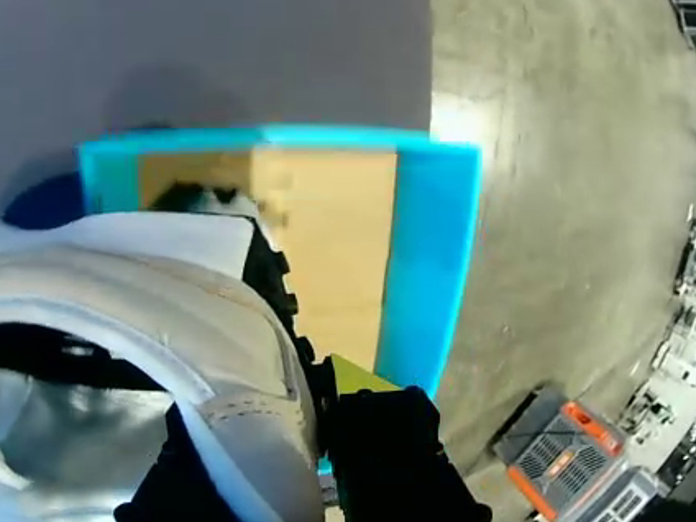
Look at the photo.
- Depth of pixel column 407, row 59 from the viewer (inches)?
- 13.9 inches.
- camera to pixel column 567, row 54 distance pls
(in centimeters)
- 140.8 centimeters.
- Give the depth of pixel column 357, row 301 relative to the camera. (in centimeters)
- 44.0 centimeters.
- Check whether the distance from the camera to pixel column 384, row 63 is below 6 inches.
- No.
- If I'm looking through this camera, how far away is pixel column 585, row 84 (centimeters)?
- 153.8 centimeters.
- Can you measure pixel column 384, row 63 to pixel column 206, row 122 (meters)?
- 0.210 meters.
